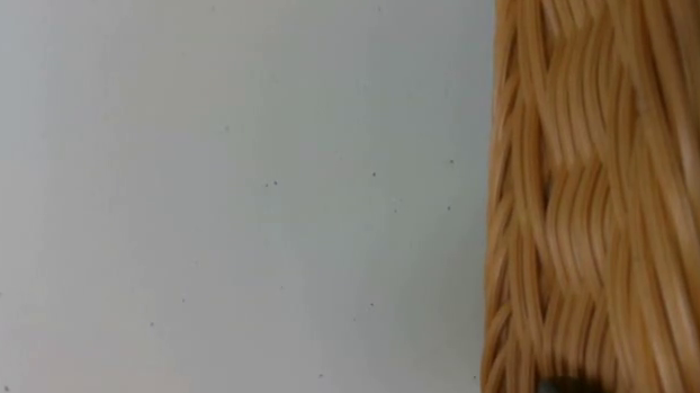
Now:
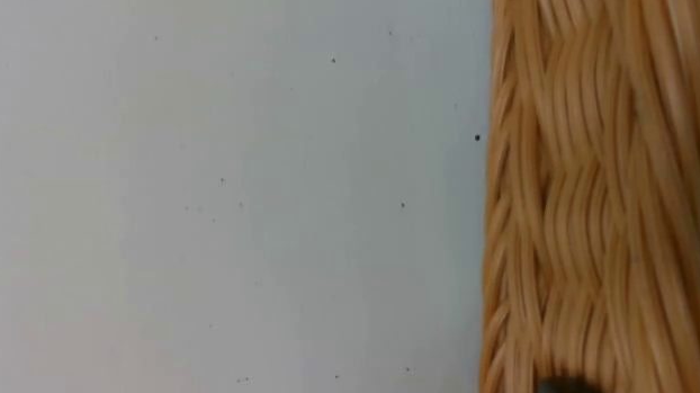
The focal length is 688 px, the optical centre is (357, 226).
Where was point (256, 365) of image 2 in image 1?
[281, 164]
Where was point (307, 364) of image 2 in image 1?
[337, 158]
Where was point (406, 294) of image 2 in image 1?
[440, 72]
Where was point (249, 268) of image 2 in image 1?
[256, 56]
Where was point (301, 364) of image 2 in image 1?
[330, 159]
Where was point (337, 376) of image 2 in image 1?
[371, 169]
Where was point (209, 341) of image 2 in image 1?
[226, 142]
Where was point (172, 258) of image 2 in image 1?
[167, 51]
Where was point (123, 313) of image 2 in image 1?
[124, 118]
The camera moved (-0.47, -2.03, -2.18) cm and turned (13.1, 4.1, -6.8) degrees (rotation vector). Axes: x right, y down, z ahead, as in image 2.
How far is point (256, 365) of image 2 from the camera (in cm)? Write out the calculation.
In image 1: (281, 164)
Lens distortion: small
With the camera's turn undone = (281, 164) rotated by (-13.1, -4.1, 6.8) degrees = (229, 310)
Parallax in y = 310 - 365 = -55 px
Pixels from centre = 310 - 226 = 84 px
Depth = (focal length × move down - pixels from centre × move ahead) / parallax = (688 × (-2.03) - 84 × (-2.18)) / (-55) = (-1396.64 - (-183.12)) / (-55) = -1213.52 / (-55) = 22.1 cm
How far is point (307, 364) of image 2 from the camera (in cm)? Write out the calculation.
In image 1: (337, 158)
Lens distortion: small
With the camera's turn undone = (337, 158) rotated by (-13.1, -4.1, 6.8) degrees = (286, 311)
Parallax in y = 311 - 364 = -53 px
Pixels from centre = 311 - 226 = 85 px
Depth = (focal length × move down - pixels from centre × move ahead) / parallax = (688 × (-2.03) - 85 × (-2.18)) / (-53) = (-1396.64 - (-185.3)) / (-53) = -1211.34 / (-53) = 22.9 cm
